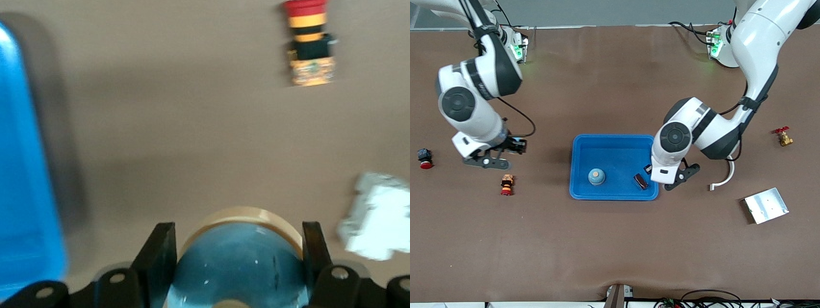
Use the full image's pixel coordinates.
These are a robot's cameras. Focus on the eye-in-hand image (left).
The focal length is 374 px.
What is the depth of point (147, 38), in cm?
34.1
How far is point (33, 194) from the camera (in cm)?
35.9
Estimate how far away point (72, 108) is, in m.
0.35
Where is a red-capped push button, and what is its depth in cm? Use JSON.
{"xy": [308, 44], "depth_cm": 32.7}
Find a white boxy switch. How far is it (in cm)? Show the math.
Location: (385, 217)
Opposite edges: (369, 259), (402, 180)
Apparent span = sqrt((402 - 369)**2 + (259 - 180)**2) = 86 px
True span ~ 8.5 cm
Depth = focal length * true span / apparent span = 374 * 8.5 / 86 = 37.0 cm
